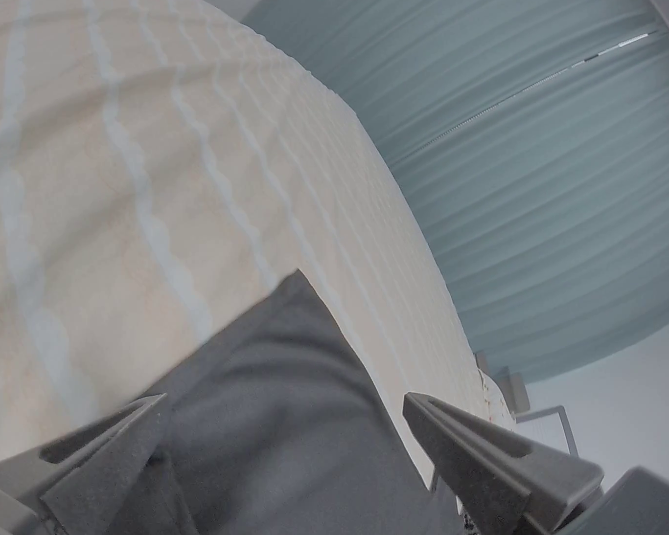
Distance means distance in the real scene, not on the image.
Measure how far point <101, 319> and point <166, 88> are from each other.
0.212 m.
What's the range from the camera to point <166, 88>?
0.168 m.
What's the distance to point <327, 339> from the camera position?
0.214 m.
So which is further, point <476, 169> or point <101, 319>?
Point <476, 169>.
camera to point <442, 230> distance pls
1.476 m.
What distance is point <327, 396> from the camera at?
0.195 m.
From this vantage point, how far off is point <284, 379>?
0.164 m.
